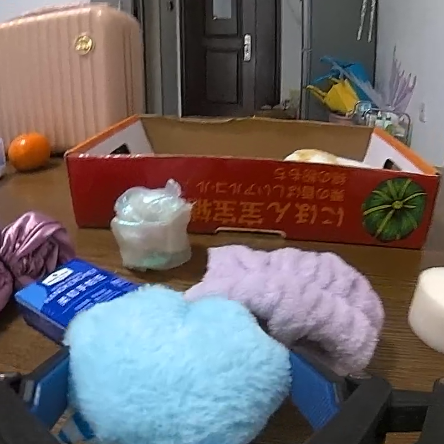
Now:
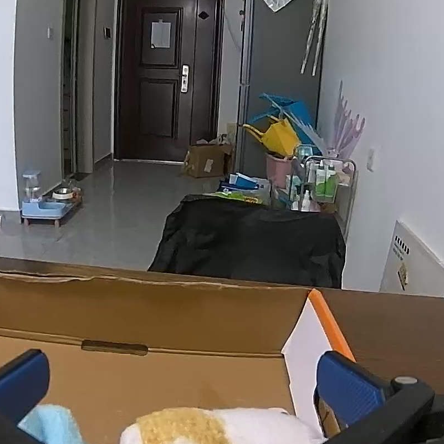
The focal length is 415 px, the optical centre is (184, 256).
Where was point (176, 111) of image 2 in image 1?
[240, 78]
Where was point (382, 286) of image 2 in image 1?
hidden
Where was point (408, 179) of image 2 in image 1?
out of view
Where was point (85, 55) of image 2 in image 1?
[152, 26]
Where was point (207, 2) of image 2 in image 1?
out of view
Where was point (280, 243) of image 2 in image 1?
hidden
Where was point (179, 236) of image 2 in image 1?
hidden
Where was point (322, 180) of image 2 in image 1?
hidden
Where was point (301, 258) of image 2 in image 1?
hidden
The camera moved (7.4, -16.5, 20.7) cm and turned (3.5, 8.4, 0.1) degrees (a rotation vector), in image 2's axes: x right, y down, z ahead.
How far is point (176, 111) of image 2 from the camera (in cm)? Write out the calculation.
Same point in image 1: (240, 78)
Lens distortion: too large to triangulate
Depth ≈ 440.5 cm
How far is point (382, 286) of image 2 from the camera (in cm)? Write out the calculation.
Same point in image 1: hidden, so can't triangulate
Depth ≈ 132.8 cm
